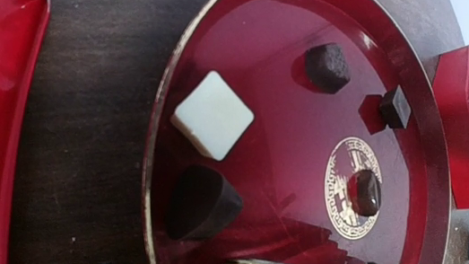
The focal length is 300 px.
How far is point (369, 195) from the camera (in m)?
0.19
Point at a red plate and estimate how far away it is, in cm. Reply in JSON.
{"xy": [308, 137], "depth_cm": 17.5}
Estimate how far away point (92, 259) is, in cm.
10.2
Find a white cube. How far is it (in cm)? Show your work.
Pixel: (212, 117)
Edge pixels: (190, 94), (236, 140)
Apparent size = sqrt((236 - 190)^2 + (140 - 94)^2) = 65 px
Physical size: about 2.6 cm
Distance = focal length * physical size / apparent size = 300 * 2.6 / 65 = 12.0 cm
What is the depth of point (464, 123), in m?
0.27
